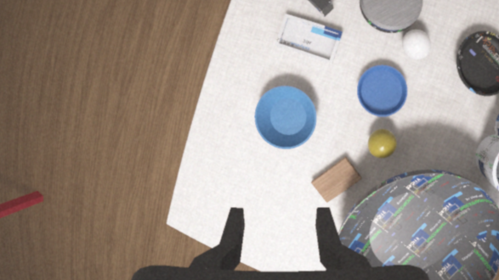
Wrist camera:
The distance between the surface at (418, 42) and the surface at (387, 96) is 0.088 metres.
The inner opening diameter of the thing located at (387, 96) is 0.065 metres.
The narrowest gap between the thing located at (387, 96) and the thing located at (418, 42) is 0.024 metres.
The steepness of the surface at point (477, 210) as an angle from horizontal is 50°.
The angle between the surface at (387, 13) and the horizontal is 0°.
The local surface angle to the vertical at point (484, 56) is 90°.
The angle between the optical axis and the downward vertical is 21°.
